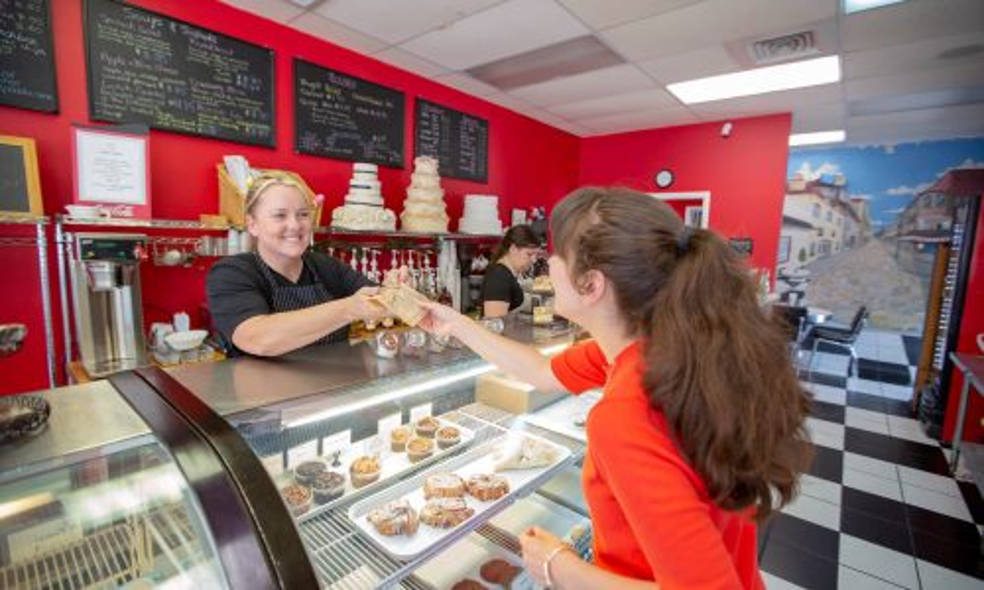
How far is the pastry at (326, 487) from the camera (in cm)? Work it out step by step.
Opposite edges: (327, 470), (327, 502)
Physical span ≈ 10.3 cm
Span in pixels = 502 − 470 = 32 px
Focal length ≈ 490 px
Distance = focal length × physical span ÷ span in pixels = 490 × 10.3 ÷ 32 = 157.7 cm
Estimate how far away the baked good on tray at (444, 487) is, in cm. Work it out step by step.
Opposite edges: (423, 486), (464, 485)
Physical span ≈ 14.1 cm
Span in pixels = √((464 − 423)² + (486 − 485)²) = 41 px
Distance = focal length × physical span ÷ span in pixels = 490 × 14.1 ÷ 41 = 168.5 cm
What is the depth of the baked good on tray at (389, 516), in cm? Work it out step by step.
Opposite edges: (366, 518), (419, 518)
Physical span ≈ 15.7 cm
Span in pixels = 419 − 366 = 53 px
Distance = focal length × physical span ÷ span in pixels = 490 × 15.7 ÷ 53 = 145.2 cm
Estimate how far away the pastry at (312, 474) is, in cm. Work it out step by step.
Opposite edges: (294, 469), (327, 469)
Physical span ≈ 11.0 cm
Span in pixels = 327 − 294 = 33 px
Distance = focal length × physical span ÷ span in pixels = 490 × 11.0 ÷ 33 = 163.3 cm
